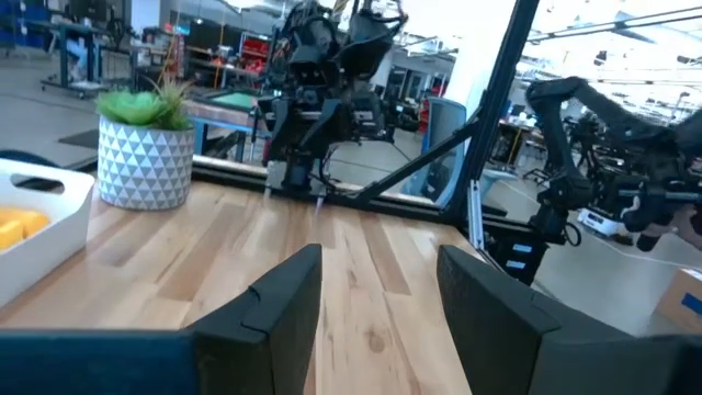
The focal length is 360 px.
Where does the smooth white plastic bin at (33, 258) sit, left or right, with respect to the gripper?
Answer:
left
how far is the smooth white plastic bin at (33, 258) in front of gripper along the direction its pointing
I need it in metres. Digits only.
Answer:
0.198
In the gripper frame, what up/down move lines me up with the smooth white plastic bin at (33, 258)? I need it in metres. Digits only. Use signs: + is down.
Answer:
0.110
